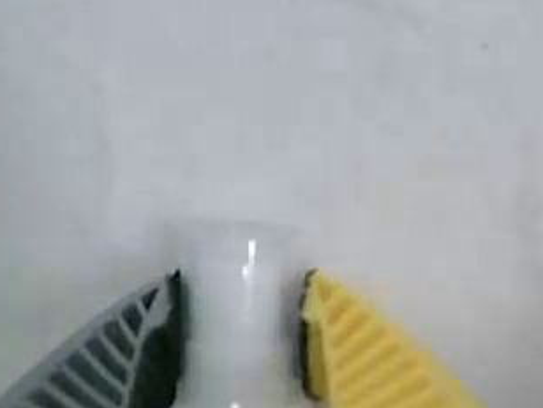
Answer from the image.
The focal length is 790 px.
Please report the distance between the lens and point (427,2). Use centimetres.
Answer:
12.6 centimetres
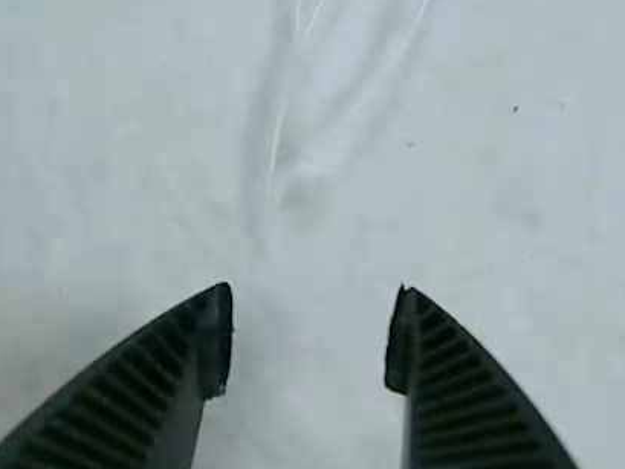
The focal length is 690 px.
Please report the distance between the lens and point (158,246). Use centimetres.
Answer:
18.9 centimetres
